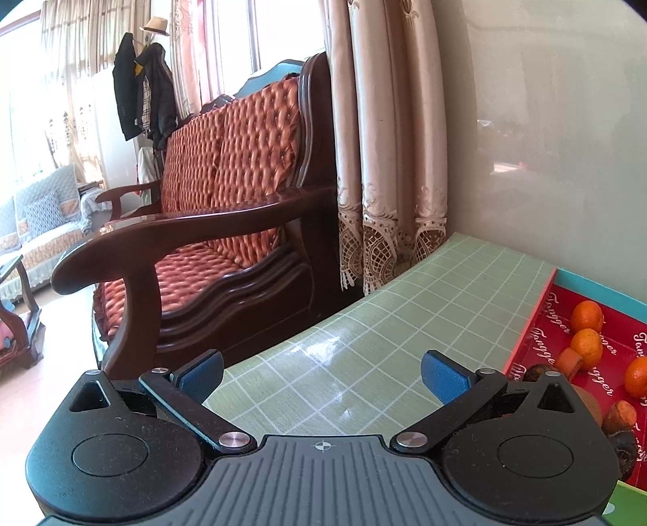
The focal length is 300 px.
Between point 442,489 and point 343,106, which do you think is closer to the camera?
point 442,489

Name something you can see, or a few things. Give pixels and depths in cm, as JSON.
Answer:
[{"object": "curtain", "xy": [388, 154], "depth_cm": 47.4}]

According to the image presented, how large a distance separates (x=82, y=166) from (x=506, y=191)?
3351 millimetres

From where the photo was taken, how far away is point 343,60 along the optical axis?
420mm

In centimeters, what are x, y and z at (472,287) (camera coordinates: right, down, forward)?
(18.9, 1.0, 34.9)

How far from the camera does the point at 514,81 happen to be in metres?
0.350

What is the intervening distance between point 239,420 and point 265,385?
0.130 feet

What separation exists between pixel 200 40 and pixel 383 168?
5.253ft

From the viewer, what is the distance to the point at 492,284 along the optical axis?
350 mm

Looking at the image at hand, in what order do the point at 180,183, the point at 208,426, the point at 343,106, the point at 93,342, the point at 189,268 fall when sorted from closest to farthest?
1. the point at 208,426
2. the point at 343,106
3. the point at 93,342
4. the point at 189,268
5. the point at 180,183

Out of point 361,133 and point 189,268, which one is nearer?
point 361,133

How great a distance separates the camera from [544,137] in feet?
1.171

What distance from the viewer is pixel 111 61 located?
164.1cm

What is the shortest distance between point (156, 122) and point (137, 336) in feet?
5.453

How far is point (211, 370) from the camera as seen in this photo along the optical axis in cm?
11.6

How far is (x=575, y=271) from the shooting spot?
15.24 inches

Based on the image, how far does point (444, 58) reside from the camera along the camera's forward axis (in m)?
0.425

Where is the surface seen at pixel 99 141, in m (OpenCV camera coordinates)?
(-2.001, -1.229, 1.939)
